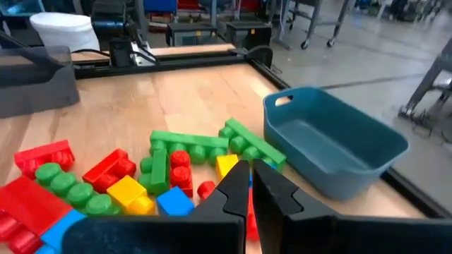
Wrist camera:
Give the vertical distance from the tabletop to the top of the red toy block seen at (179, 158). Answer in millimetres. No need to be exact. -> Approx. 39mm.
